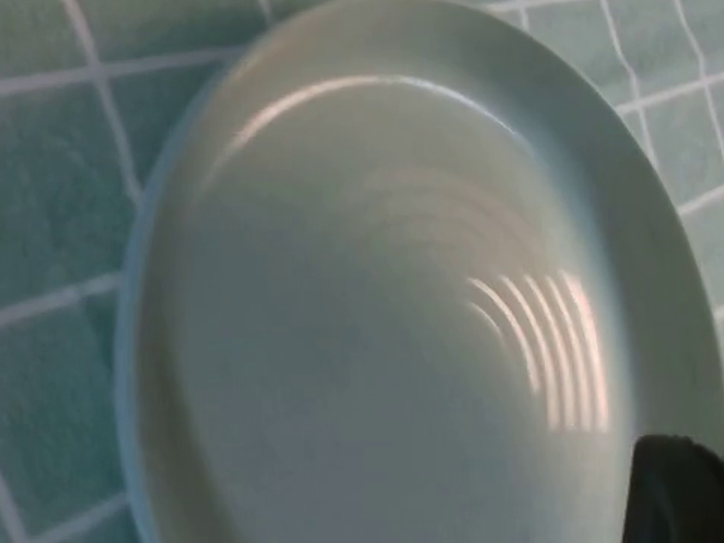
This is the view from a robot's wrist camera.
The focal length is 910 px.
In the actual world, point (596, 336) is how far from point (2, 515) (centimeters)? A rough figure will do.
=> Approx. 18 cm.
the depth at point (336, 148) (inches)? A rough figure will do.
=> Approx. 9 in.
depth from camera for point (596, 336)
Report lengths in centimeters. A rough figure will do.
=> Approx. 28 cm.
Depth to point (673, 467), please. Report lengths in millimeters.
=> Approx. 103 mm.
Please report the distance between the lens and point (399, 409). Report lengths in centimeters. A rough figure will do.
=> Approx. 23 cm.
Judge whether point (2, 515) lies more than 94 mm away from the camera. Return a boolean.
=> True
